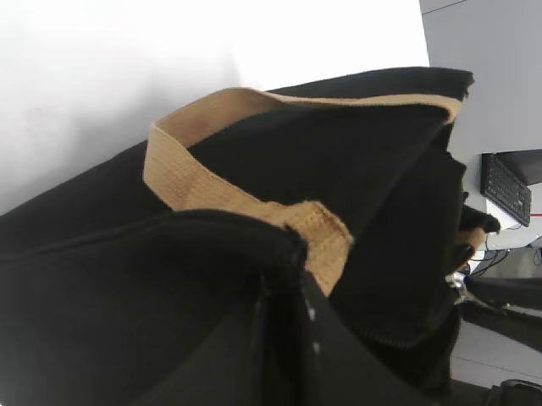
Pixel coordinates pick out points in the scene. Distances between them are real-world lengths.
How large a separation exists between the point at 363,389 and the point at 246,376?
0.019 metres

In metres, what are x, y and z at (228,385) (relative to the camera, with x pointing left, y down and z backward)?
(0.007, 0.031, -0.066)

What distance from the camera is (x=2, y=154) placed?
0.659 feet

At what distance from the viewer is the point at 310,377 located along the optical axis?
6.9 cm

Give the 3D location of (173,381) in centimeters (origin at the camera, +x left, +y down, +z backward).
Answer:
(1.6, 3.1, -6.7)

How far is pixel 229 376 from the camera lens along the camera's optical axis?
6.8 cm

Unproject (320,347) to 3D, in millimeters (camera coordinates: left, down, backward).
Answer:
(-9, 30, -79)

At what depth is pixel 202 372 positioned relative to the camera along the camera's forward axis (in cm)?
7.0

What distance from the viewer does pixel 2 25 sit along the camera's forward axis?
0.647ft

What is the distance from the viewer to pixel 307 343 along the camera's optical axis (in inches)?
3.16

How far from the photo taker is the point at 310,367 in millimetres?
72

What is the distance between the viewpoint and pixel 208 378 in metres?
0.068

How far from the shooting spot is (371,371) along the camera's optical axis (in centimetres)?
7.2
